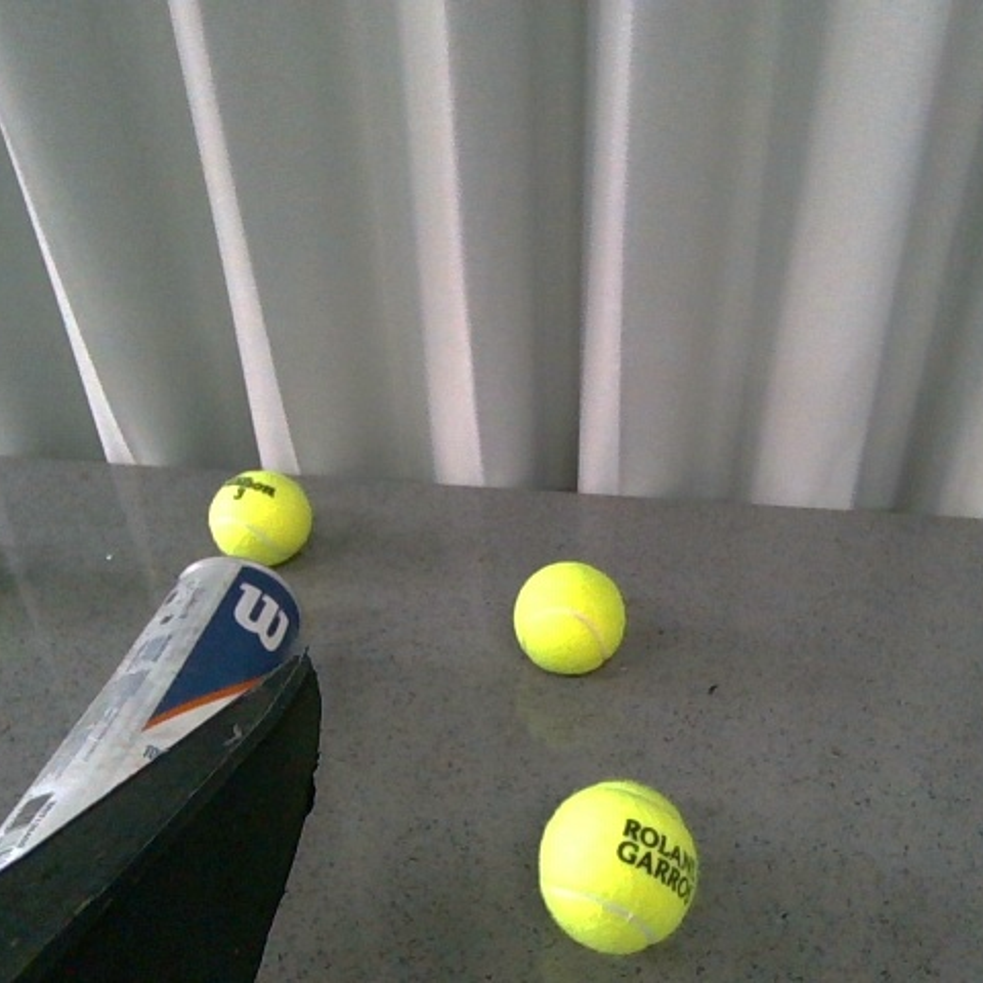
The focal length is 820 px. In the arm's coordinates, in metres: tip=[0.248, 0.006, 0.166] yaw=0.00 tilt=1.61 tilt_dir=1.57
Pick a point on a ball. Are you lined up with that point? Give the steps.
Ball: pixel (617, 855)
Where the gripper would land if lowered straight down: below the image
Gap right in the image ≈ 0.002 m
Gap up in the image ≈ 0.142 m
Image right, in the arm's axes = (cos(yaw), sin(yaw)) = (cos(0.00), sin(0.00)) = (1.000, 0.000)
Image up, in the arm's axes = (-sin(yaw), cos(yaw)) = (0.000, 1.000)
Move = gap right × image right + gap up × image up = 0.002 × (1.000, 0.000) + 0.142 × (0.000, 1.000) = (0.002, 0.142) m
Target = tip + move = (0.248, 0.006) + (0.002, 0.142) = (0.250, 0.148) m
Length of the move = √(0.002² + 0.142²) = 0.142 m
Lined up (within 0.02 m)? 0.142 ≥ 0.02, so no
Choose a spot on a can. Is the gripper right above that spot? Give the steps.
Can: pixel (222, 629)
Where the gripper would land if lowered straight down: below the image
Gap right in the image ≈ -0.200 m
Gap up in the image ≈ 0.265 m
Image right, in the arm's axes = (cos(yaw), sin(yaw)) = (cos(0.00), sin(0.00)) = (1.000, 0.000)
Image up, in the arm's axes = (-sin(yaw), cos(yaw)) = (0.000, 1.000)
Move = gap right × image right + gap up × image up = -0.200 × (1.000, 0.000) + 0.265 × (0.000, 1.000) = (-0.200, 0.265) m
Target = tip + move = (0.248, 0.006) + (-0.200, 0.265) = (0.048, 0.271) m
Length of the move = √((-0.200)² + 0.265²) = 0.332 m
Lined up (within 0.02 m)? 0.332 ≥ 0.02, so no
